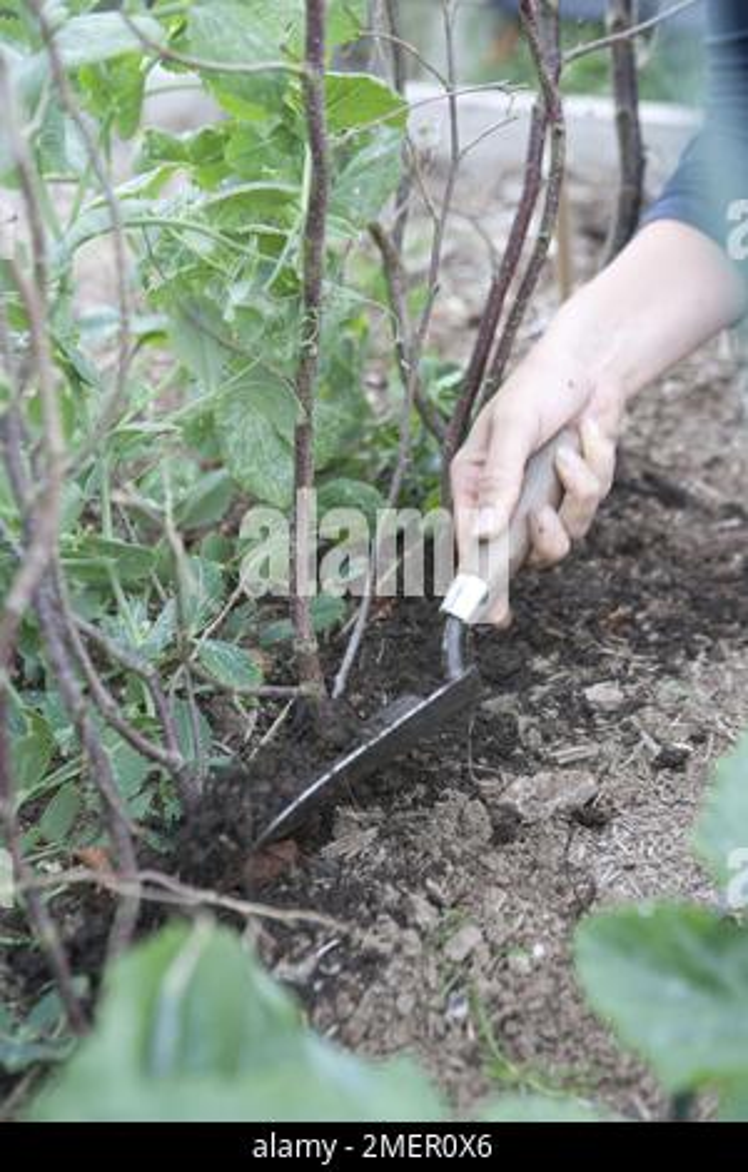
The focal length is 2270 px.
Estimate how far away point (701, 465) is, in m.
1.408
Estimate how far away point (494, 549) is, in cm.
104.9
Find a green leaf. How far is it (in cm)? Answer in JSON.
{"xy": [218, 1048], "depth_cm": 71.6}
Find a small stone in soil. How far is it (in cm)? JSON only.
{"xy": [549, 794], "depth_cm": 104.2}
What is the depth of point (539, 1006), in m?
0.935
